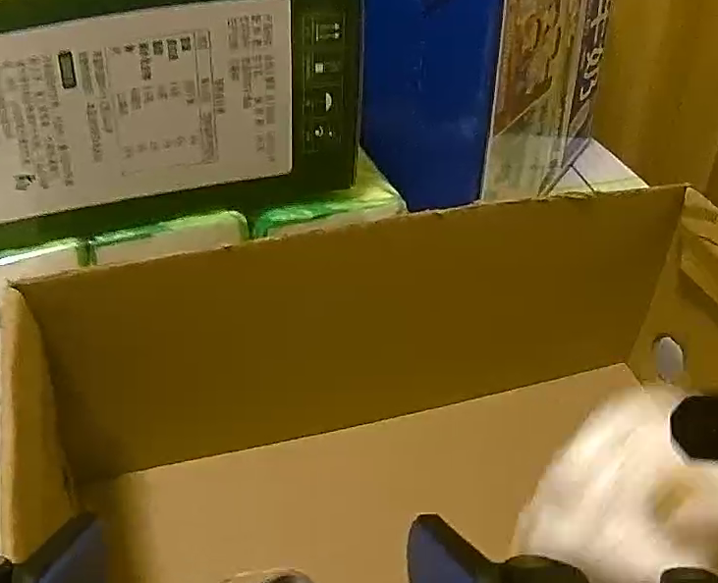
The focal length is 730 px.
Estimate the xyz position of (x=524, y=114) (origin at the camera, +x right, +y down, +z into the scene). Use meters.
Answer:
(0.108, -0.115, 0.460)

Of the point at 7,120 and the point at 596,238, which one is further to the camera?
the point at 596,238

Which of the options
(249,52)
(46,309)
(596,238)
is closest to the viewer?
(46,309)

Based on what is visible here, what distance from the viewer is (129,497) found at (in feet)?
1.093

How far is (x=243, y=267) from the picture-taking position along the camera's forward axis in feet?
0.963

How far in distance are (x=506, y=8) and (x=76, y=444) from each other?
1.022 ft

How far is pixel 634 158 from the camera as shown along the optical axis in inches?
30.50

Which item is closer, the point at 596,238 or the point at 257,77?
the point at 257,77

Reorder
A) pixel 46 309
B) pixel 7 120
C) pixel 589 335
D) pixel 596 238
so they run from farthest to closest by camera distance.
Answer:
pixel 589 335 > pixel 596 238 > pixel 7 120 > pixel 46 309

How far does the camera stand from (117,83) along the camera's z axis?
30.2 cm

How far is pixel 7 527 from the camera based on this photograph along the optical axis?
6.98 inches

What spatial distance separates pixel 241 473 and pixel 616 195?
0.754 feet

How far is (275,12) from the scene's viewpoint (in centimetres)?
31.0

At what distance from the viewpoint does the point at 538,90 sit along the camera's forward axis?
473 mm

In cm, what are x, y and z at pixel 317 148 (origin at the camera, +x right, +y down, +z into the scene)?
(-2.0, -7.1, 36.1)

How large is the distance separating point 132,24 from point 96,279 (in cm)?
11.2

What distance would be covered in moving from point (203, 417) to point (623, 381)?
0.820 ft

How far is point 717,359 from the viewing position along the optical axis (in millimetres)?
355

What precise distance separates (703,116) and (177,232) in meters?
0.687

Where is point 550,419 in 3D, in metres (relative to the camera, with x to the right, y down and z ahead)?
(0.108, 0.070, 0.397)

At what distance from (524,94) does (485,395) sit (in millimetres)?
190

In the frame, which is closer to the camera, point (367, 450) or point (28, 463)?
point (28, 463)

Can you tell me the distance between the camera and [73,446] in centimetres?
31.7
